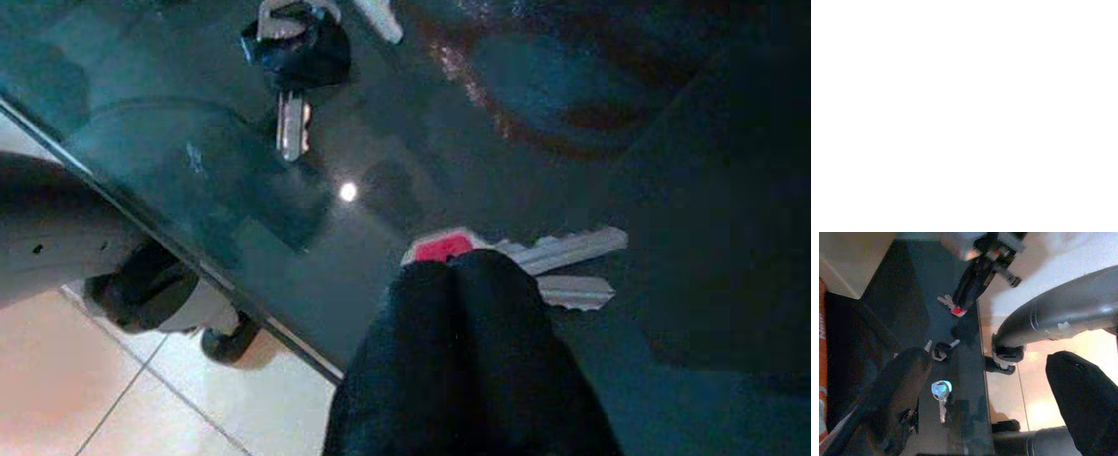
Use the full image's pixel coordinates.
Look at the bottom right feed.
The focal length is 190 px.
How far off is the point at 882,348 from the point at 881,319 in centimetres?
4.8

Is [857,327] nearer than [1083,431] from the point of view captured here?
No

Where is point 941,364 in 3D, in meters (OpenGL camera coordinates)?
(-0.041, -0.030, -0.278)

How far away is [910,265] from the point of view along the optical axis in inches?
12.98

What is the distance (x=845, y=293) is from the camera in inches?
11.34

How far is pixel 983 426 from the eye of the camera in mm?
260

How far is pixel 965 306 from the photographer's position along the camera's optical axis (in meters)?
0.28

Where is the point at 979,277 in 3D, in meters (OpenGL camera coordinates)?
(0.012, 0.079, -0.222)

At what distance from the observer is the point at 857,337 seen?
27.8 cm

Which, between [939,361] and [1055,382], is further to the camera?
[939,361]

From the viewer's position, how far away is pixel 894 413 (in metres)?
0.06

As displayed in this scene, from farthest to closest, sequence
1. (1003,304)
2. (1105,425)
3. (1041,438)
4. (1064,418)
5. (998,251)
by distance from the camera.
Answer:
1. (1003,304)
2. (1041,438)
3. (998,251)
4. (1064,418)
5. (1105,425)

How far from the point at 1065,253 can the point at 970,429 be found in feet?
1.72

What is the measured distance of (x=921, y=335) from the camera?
0.29 meters

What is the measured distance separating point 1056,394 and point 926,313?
249 millimetres

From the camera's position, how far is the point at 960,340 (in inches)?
11.52

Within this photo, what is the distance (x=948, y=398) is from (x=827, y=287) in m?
0.24
